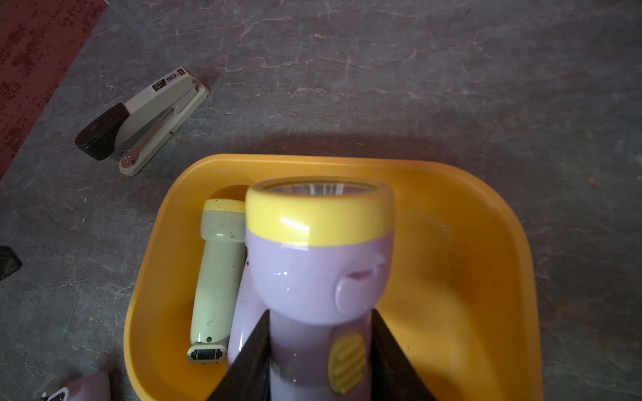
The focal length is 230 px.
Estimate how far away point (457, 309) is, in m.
0.160
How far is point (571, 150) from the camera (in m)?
0.173
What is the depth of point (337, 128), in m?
0.234
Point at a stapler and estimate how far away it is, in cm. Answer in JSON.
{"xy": [145, 118], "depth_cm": 27.0}
